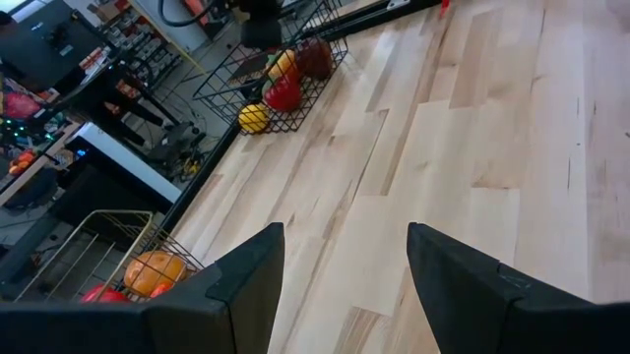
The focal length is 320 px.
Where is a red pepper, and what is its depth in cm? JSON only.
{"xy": [283, 94], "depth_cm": 59.3}
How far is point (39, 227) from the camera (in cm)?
285.3
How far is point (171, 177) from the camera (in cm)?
307.3
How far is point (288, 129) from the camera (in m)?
0.589
